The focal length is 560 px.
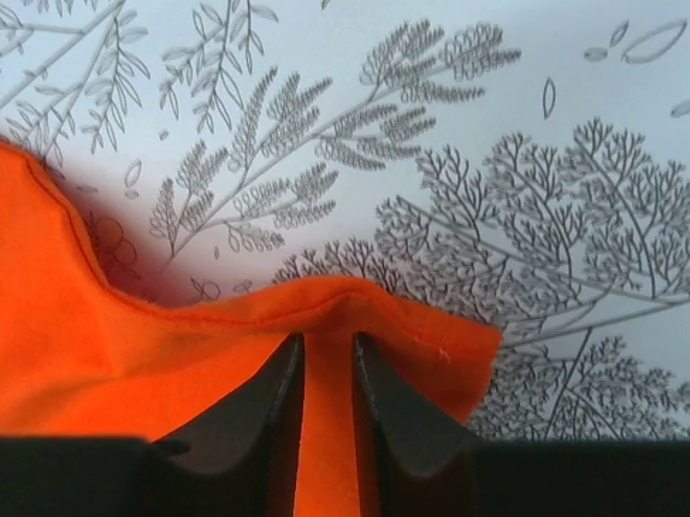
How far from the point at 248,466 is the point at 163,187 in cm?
10.7

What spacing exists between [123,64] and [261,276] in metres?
0.07

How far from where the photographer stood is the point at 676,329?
0.12 meters

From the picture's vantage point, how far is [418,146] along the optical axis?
5.10 inches

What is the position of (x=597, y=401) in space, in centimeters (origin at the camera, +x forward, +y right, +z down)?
(13.7, 6.2, 3.5)

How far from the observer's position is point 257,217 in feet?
0.49

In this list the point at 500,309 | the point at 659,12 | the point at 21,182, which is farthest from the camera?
the point at 21,182

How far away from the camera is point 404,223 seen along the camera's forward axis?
0.14m

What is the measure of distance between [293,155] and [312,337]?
49 mm

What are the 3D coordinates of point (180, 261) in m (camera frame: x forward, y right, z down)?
(0.161, -0.048, 0.001)

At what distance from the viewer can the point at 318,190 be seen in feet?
0.46

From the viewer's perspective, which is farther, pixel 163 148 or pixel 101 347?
pixel 101 347

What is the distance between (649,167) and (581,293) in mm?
31

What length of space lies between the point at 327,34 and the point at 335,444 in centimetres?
11.0

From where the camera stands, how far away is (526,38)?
0.12m

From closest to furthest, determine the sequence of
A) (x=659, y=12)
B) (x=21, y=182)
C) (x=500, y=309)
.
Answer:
1. (x=659, y=12)
2. (x=500, y=309)
3. (x=21, y=182)

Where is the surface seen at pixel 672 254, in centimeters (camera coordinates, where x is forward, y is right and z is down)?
(12.0, 7.0, -0.1)

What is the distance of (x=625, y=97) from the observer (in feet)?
0.37

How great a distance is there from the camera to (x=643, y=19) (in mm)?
108

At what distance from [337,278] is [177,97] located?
63mm

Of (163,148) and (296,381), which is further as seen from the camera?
(163,148)

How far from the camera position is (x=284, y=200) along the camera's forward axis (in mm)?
144

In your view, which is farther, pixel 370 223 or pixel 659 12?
pixel 370 223
